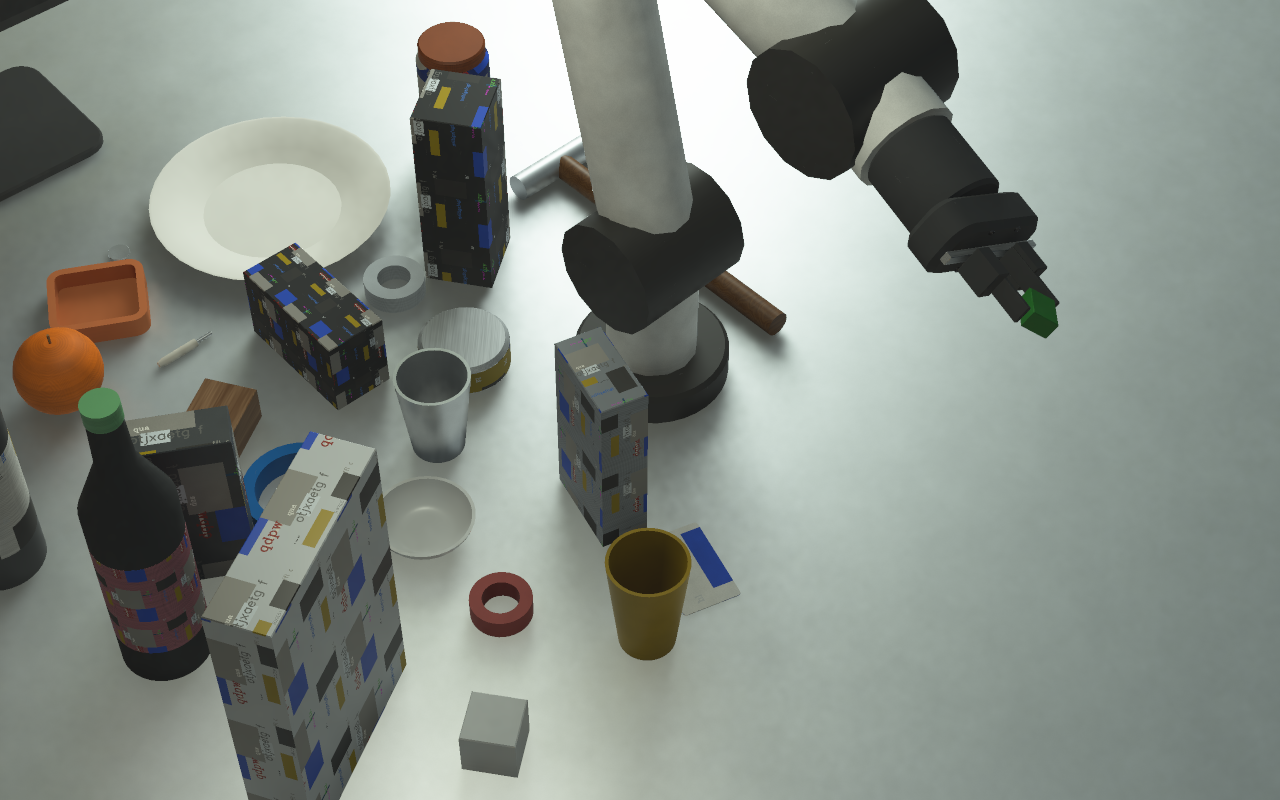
Let me know the depth of the cup at (x=647, y=573). Use a full sentence. In this image, the depth of the cup at (x=647, y=573) is roughly 1.72 m.
how far away is the block at (x=1039, y=313) from the camera in this shot
Use a full sentence. The picture puts the block at (x=1039, y=313) at a depth of 1.47 m.
At what distance from the camera does the box at (x=602, y=434) appear? Use a full sentence. The picture puts the box at (x=602, y=434) at a depth of 1.69 m.
Tell me if the plate at (x=268, y=195) is nearer to the camera than 1 m. Answer yes or no. No.
From this vantage point, how far off is the point at (x=1240, y=422)? Use a full sentence. The point at (x=1240, y=422) has a depth from the camera of 1.90 m.
Estimate the distance that separates the block at (x=1039, y=313) and the cup at (x=647, y=573). Use a full sentence. A straight line from the block at (x=1039, y=313) to the cup at (x=647, y=573) would be 0.42 m long.
Guess how far the point at (x=628, y=18) is from the lens. Use a full sentence. Looking through the camera, the point at (x=628, y=18) is about 1.65 m away.
What's the camera depth reading for the point at (x=567, y=18)? Use a full sentence. Measured from the camera, the point at (x=567, y=18) is 1.65 m away.
